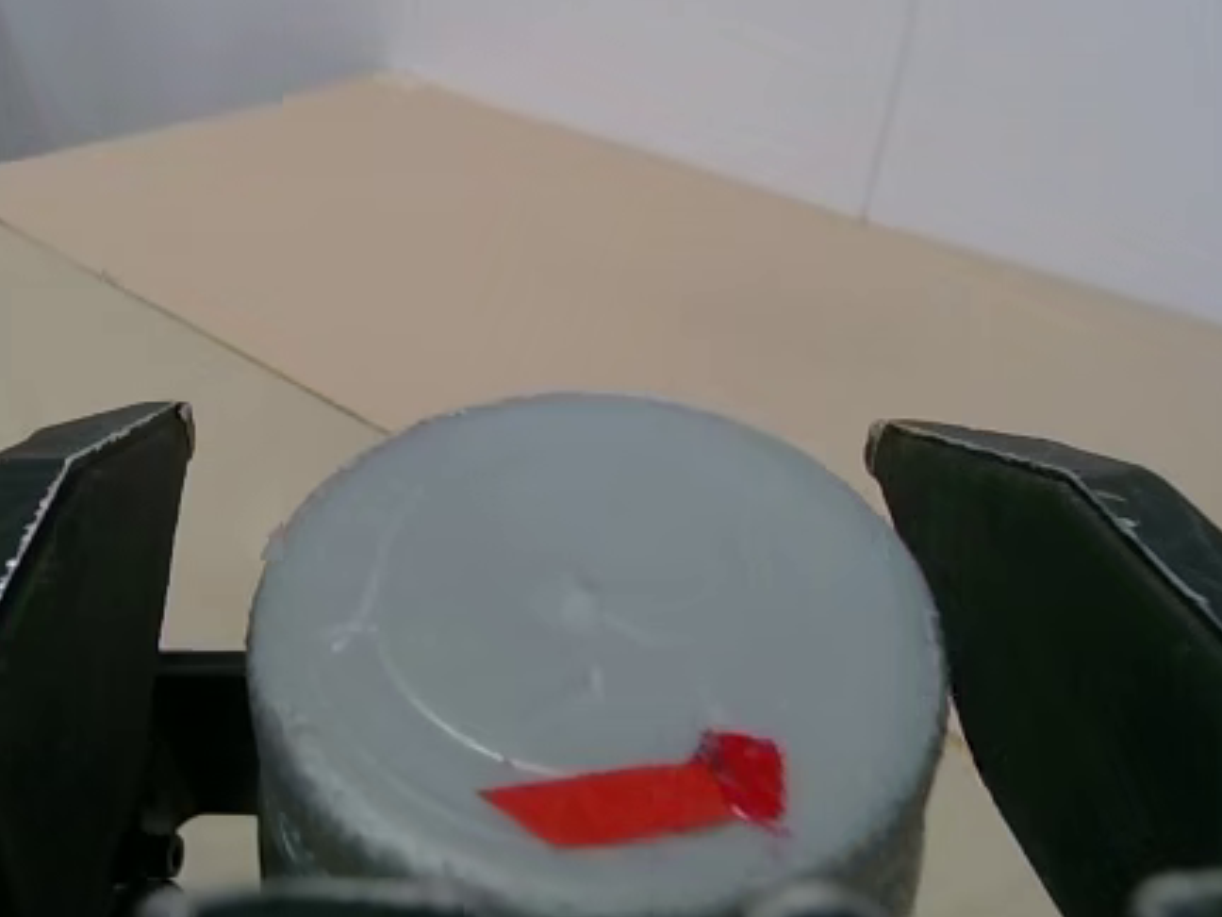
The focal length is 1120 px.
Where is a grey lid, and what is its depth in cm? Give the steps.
Pixel: (555, 587)
Endpoints: (250, 656), (940, 656)
Apparent span = 940 - 250 = 690 px
Actual span ≈ 4.5 cm
Depth = focal length * actual span / apparent span = 1120 * 4.5 / 690 = 7.3 cm
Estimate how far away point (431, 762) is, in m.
0.06
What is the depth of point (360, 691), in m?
0.07
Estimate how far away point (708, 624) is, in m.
0.07
